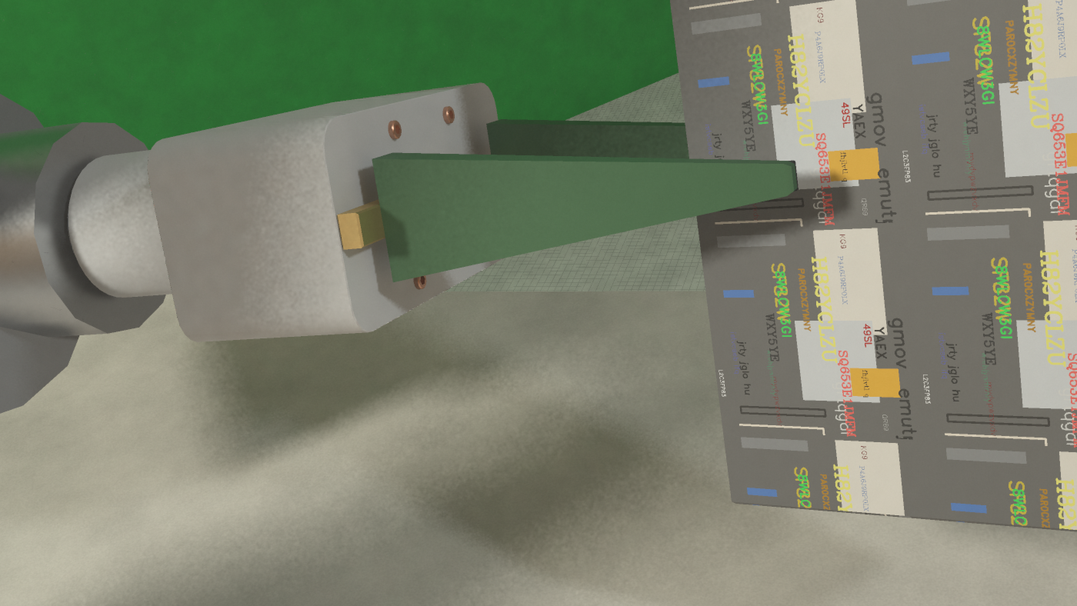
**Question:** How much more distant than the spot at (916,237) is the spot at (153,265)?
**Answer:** 82 mm

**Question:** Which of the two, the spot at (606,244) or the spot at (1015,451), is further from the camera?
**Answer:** The spot at (606,244)

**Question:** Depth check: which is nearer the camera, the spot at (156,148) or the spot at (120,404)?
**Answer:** The spot at (156,148)

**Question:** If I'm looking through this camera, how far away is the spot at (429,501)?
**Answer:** 464 mm

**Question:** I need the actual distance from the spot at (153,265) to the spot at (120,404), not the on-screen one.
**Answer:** 184 mm

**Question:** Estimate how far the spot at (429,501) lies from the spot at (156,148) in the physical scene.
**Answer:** 174 mm

